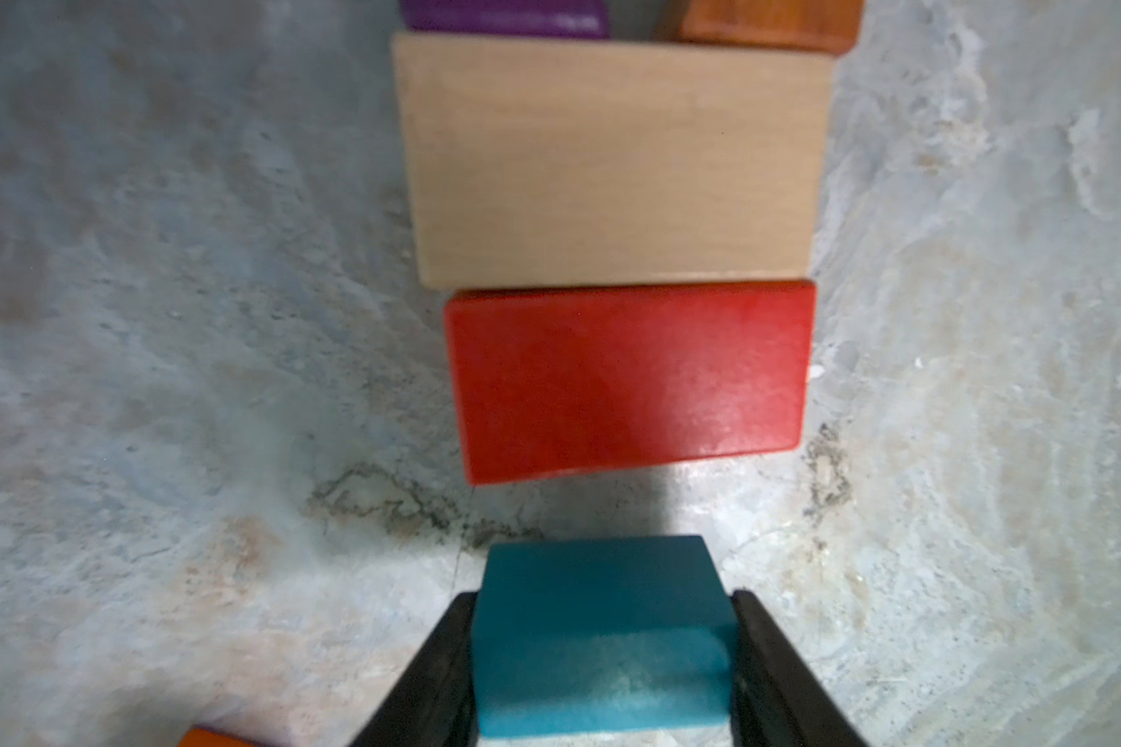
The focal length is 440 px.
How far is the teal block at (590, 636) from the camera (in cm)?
8.1
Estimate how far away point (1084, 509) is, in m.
0.14
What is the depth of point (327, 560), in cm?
10.3
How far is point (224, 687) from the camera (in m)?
0.11
